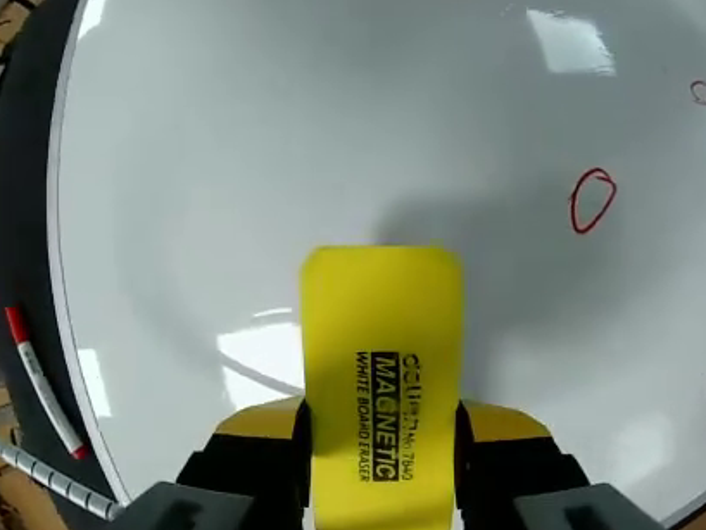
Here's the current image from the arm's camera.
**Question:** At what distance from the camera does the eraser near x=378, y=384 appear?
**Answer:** 9.5 cm

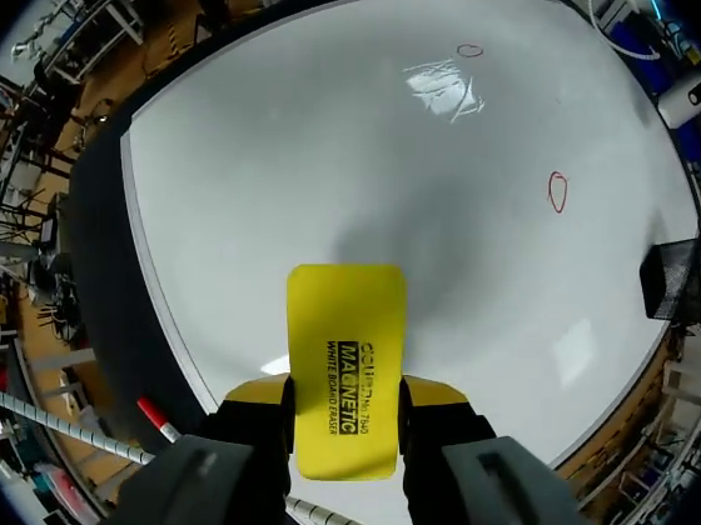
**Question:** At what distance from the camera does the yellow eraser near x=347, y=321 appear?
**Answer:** 9.6 cm

